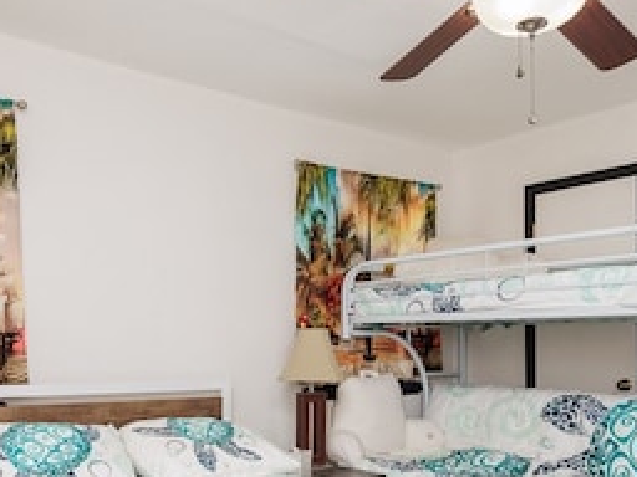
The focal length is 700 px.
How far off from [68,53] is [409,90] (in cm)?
161

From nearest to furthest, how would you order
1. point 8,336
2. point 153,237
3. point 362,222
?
point 8,336 < point 153,237 < point 362,222

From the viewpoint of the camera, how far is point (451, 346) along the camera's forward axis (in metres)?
4.40

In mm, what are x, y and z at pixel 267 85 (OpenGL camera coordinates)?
(-255, 718, -3571)

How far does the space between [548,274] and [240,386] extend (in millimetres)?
1582

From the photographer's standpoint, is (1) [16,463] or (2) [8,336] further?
(2) [8,336]

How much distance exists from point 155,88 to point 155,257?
0.80 m

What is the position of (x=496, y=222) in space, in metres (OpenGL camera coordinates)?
(1.10, 0.07, -4.44)

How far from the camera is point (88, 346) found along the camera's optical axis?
3.03 metres

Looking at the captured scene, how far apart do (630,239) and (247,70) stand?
2.13 m

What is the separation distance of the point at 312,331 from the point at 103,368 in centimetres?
103

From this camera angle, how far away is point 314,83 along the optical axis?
3.54 metres

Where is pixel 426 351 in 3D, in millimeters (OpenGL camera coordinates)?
(659, -713, -4275)

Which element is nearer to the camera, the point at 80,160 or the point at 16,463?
the point at 16,463

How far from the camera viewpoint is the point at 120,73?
334 cm

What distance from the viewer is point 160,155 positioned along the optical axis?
3.41 metres

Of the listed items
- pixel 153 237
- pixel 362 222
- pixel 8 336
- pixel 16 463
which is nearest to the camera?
pixel 16 463

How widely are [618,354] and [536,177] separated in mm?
1146

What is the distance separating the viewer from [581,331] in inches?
154

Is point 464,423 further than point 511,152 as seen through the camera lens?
No

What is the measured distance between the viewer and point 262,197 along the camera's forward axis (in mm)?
3746

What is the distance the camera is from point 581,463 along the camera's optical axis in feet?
10.2

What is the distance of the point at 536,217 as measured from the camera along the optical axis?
424cm
